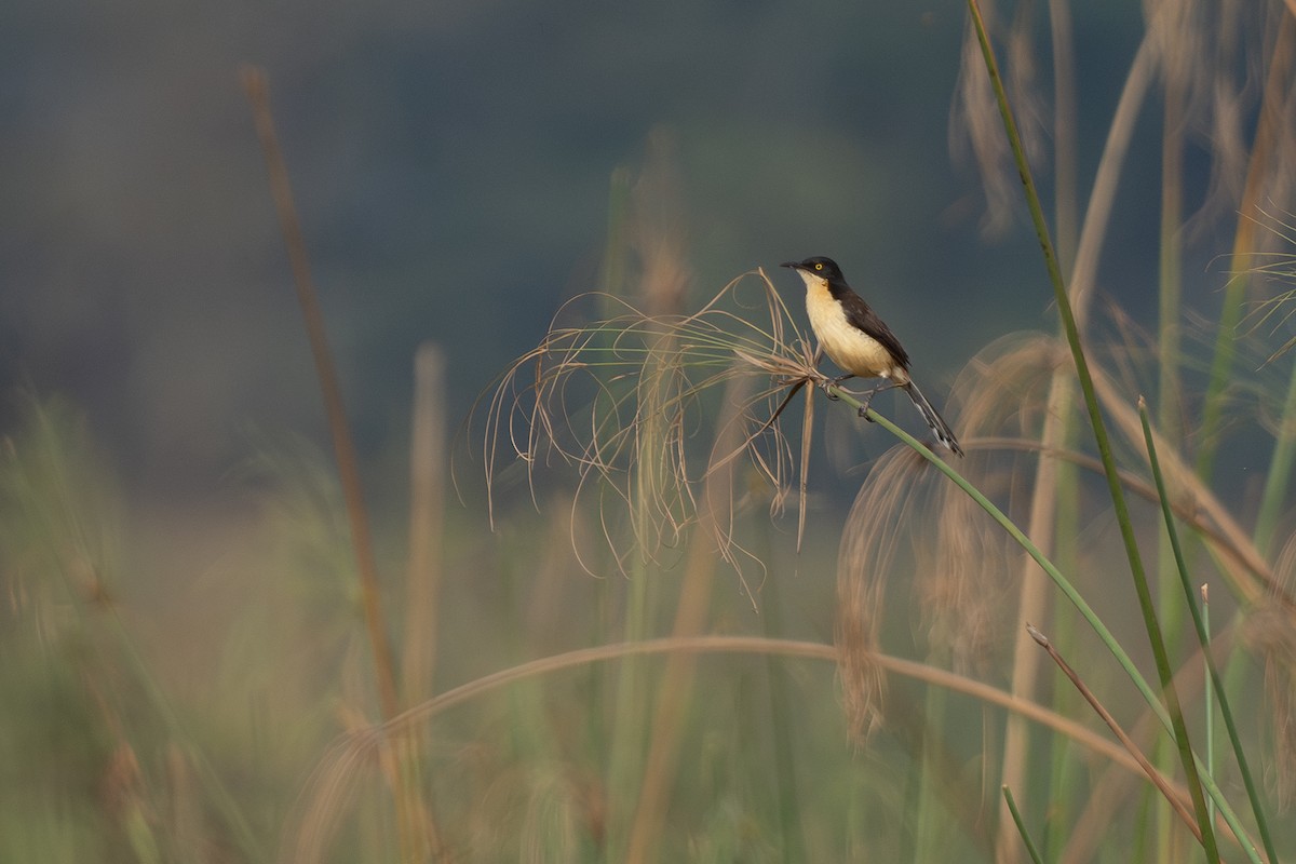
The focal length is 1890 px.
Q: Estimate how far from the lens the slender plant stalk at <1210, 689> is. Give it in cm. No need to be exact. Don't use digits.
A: one hundred sixteen centimetres
